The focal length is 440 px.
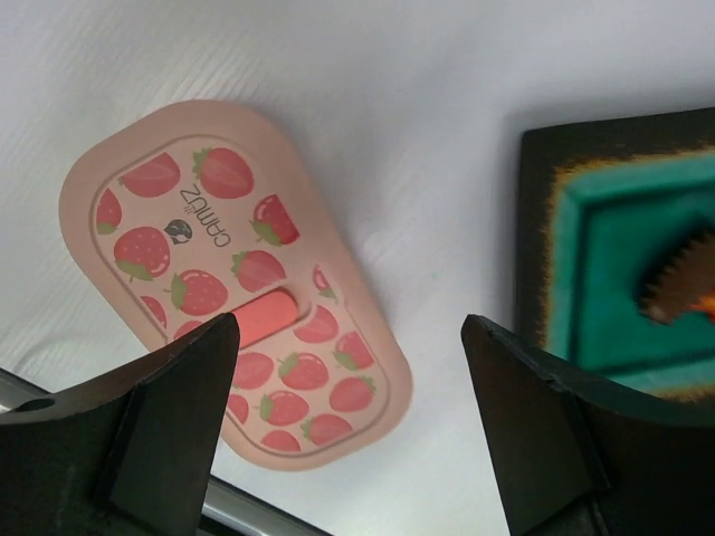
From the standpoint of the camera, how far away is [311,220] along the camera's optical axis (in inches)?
7.38

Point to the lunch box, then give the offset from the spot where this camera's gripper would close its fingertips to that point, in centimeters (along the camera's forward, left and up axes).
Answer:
[223,257], offset (3.8, 5.6, 2.6)

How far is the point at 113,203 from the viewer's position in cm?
17.6

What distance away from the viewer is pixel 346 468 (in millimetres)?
302

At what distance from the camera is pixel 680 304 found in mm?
243

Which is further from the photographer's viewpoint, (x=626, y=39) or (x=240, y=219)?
(x=626, y=39)

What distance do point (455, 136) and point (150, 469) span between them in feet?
0.664

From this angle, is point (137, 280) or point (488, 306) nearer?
point (137, 280)

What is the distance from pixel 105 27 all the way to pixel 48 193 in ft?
0.279

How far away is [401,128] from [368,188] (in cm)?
3.5

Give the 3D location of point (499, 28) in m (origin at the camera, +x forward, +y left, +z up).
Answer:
(0.212, -0.069, 0.120)

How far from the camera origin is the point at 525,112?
22.8cm

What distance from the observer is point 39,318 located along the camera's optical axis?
9.42 inches

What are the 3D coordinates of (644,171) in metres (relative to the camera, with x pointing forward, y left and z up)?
(0.233, -0.154, 0.054)

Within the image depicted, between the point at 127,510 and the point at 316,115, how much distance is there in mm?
185

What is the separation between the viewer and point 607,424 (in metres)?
0.069

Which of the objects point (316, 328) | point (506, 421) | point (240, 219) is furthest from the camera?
point (316, 328)

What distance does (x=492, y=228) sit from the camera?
0.819 feet
